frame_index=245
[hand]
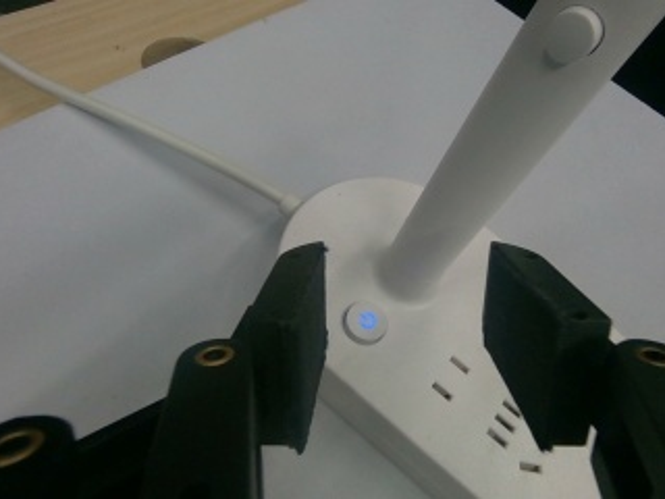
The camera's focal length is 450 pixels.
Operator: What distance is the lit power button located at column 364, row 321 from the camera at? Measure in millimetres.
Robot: ~163 mm
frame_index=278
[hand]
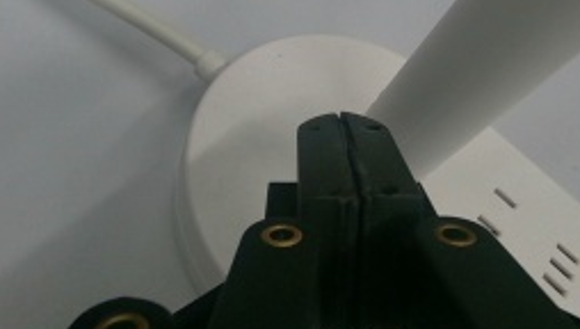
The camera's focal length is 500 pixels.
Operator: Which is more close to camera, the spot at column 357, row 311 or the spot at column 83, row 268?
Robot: the spot at column 357, row 311
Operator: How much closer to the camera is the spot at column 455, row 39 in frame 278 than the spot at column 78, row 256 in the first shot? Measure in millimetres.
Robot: 101 mm
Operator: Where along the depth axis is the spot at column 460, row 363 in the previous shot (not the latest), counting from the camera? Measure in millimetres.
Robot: ~164 mm
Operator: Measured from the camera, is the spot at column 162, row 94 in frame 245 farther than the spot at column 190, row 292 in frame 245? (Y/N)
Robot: Y
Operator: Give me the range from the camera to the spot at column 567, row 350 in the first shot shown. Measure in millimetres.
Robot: ~69 mm
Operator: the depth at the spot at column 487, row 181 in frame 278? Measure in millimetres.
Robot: ~153 mm
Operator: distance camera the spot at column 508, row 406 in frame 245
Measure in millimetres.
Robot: ~158 mm
